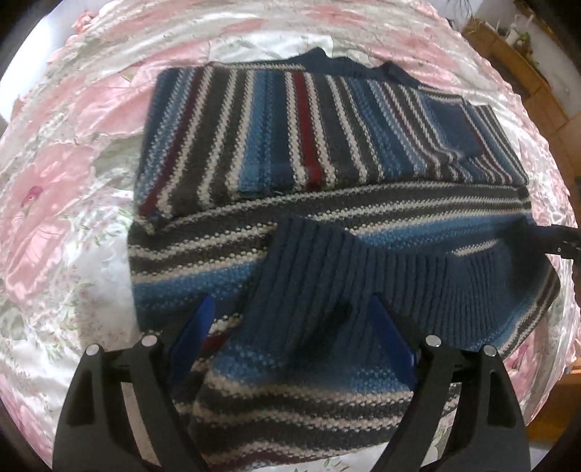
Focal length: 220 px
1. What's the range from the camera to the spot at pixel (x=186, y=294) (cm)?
12.6 centimetres
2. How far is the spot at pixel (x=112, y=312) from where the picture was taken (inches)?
4.4 inches
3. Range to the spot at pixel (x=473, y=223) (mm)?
183 millimetres
